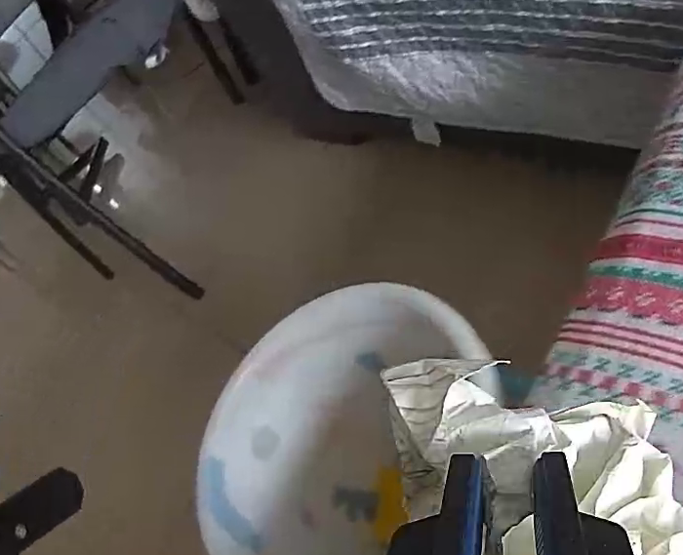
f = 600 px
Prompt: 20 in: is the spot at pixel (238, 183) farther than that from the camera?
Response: Yes.

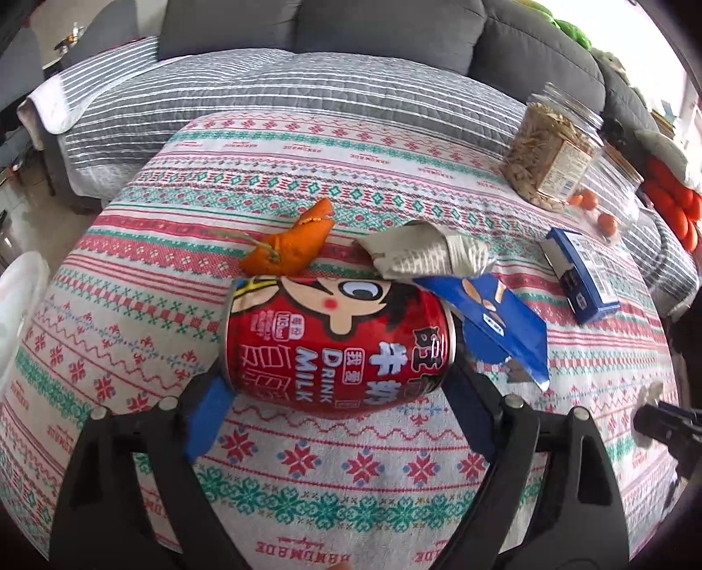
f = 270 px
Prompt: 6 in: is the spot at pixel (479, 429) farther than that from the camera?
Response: No.

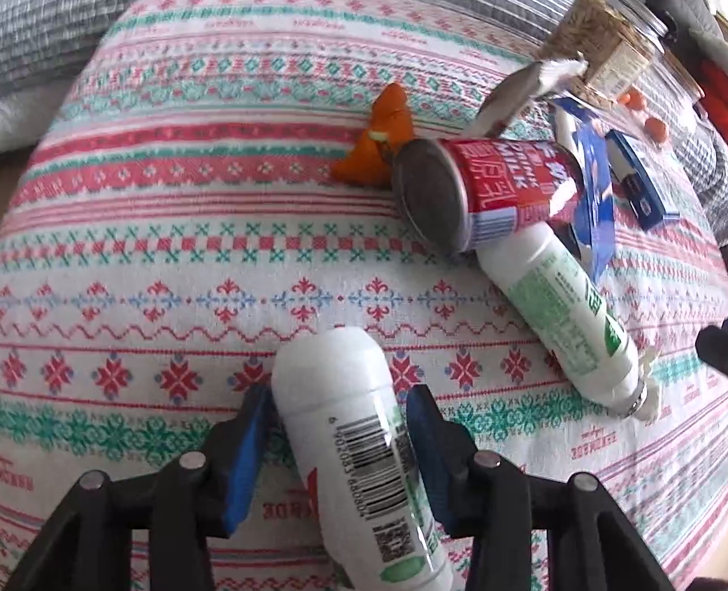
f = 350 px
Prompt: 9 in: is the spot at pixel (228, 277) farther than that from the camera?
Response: No.

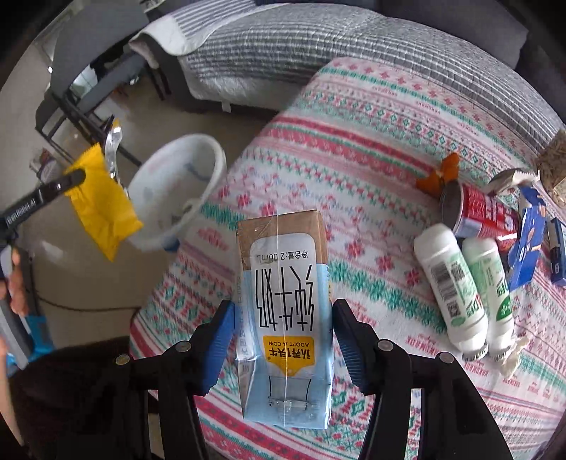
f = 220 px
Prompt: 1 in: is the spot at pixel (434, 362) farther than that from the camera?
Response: Yes.

